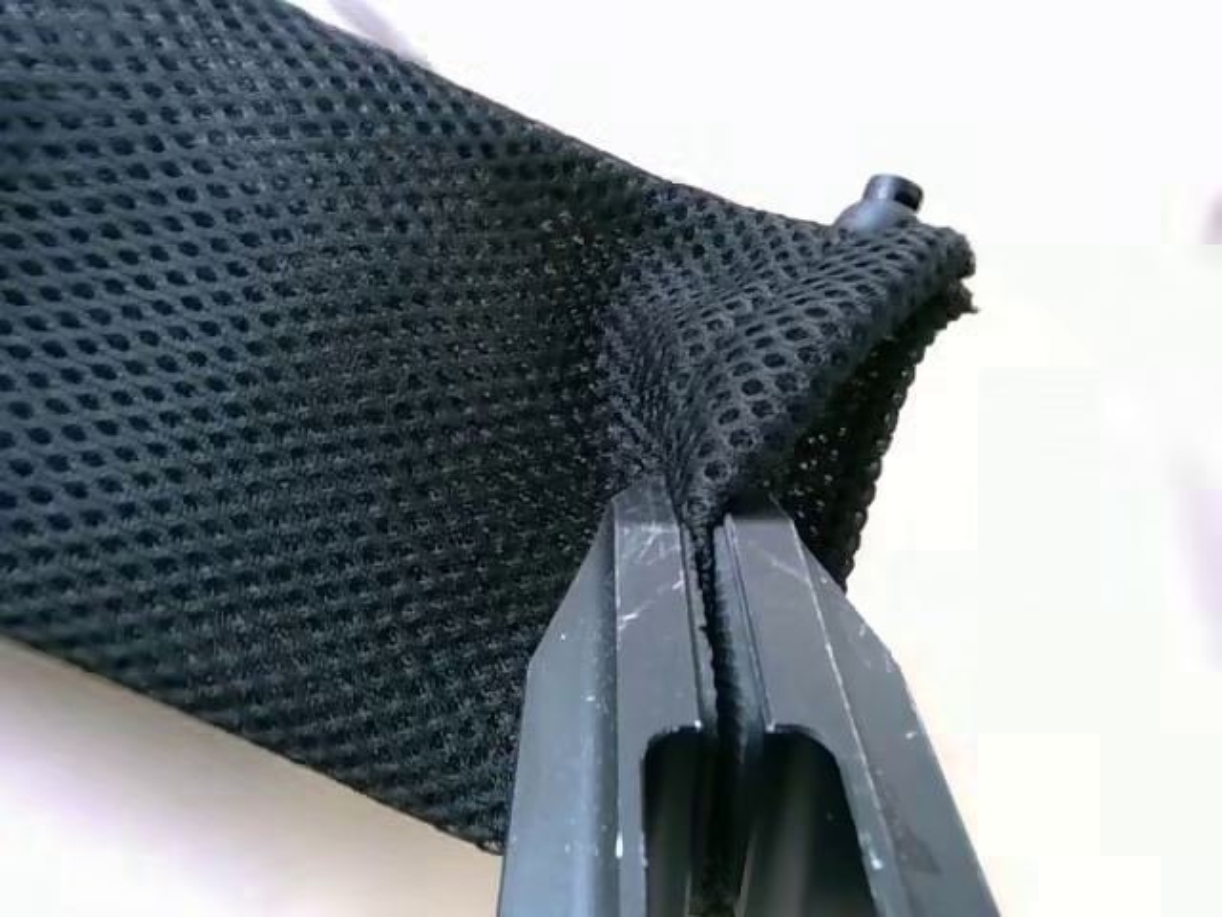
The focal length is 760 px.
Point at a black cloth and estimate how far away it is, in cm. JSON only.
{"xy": [350, 335], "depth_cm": 9.9}
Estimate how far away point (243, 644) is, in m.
0.088
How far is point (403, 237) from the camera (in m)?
0.102
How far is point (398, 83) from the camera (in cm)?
10.4
